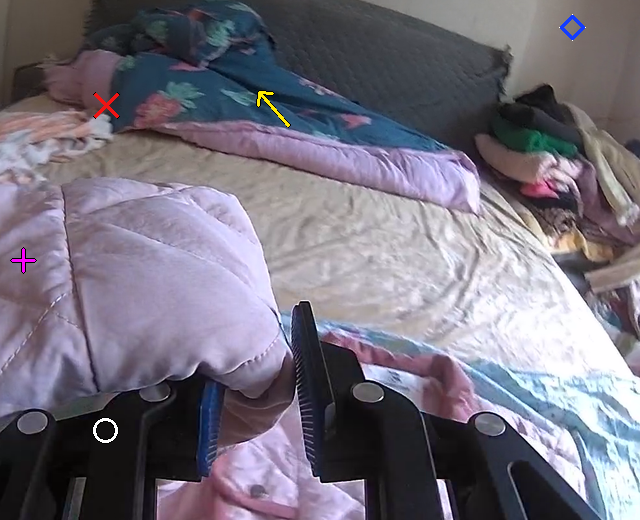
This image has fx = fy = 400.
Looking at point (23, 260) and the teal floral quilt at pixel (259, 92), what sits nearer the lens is point (23, 260).
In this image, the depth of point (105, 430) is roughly 6.2 cm.
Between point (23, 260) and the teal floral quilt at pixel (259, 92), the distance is 128.9 cm.
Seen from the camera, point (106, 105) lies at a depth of 107.4 cm.
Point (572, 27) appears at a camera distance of 178.7 cm.
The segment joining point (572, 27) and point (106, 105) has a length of 255.7 cm.
